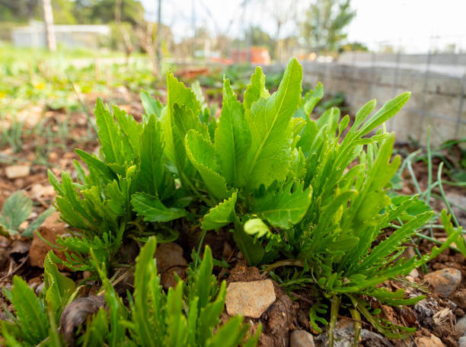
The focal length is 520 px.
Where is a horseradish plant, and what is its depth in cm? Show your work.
Position in the image: (253, 187)
Edges: (52, 175), (458, 233)
Span in the image = √((458 - 52)² + (233 - 175)²) = 410 px
True span ≈ 36.0 cm
Depth = focal length · true span / span in the image = 520 · 36.0 / 410 = 45.7 cm
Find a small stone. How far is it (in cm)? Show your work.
Position in the image: (50, 237)
Edges: (36, 265), (59, 212)
Span in the image = √((59 - 36)² + (265 - 212)²) = 58 px
True span ≈ 5.8 cm
Depth = focal length · true span / span in the image = 520 · 5.8 / 58 = 52.0 cm
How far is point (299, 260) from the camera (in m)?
0.466
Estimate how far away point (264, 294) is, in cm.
44.4
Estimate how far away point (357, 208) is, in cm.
42.0
